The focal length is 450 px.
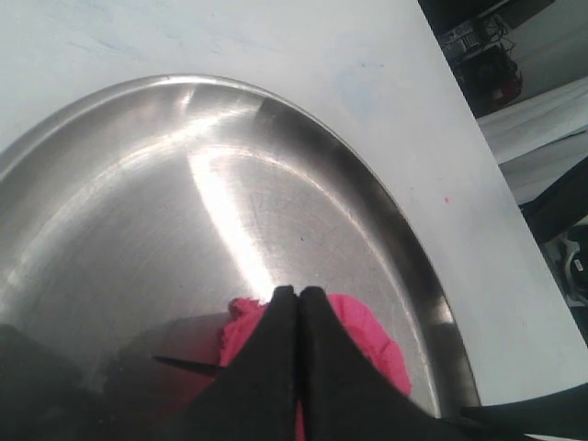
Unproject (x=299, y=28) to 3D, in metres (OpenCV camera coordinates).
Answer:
(0.004, -0.102, 0.272)

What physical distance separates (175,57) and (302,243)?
0.306 ft

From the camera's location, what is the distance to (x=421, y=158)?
36.7 cm

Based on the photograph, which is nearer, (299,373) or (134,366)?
(299,373)

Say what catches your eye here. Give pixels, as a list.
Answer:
- pink dough [373,335]

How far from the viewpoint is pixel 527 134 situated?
2074 mm

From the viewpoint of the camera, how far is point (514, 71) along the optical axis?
11.151ft

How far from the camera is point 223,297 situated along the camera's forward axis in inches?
6.03

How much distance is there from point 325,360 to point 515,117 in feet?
7.64

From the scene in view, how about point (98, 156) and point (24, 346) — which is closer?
point (24, 346)

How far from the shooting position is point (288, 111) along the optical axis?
203mm

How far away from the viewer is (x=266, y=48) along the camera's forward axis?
234 mm

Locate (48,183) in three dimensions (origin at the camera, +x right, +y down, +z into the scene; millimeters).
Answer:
(-61, -4, 114)

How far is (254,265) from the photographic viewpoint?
0.562ft

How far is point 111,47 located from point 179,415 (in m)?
0.13

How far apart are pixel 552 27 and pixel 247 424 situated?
13.268 ft

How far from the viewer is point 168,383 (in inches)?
4.97

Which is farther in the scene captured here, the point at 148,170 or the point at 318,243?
the point at 318,243
